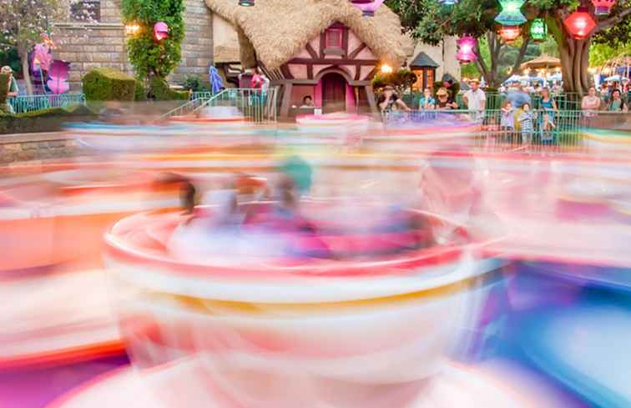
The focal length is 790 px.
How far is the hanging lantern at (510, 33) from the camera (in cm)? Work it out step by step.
Endpoints: (498, 32), (521, 32)
True span ≈ 38.1 cm
Span in pixels = 521 − 498 = 23 px
Distance from the camera = focal length × true span / span in pixels = 790 × 38.1 / 23 = 1308.7 cm
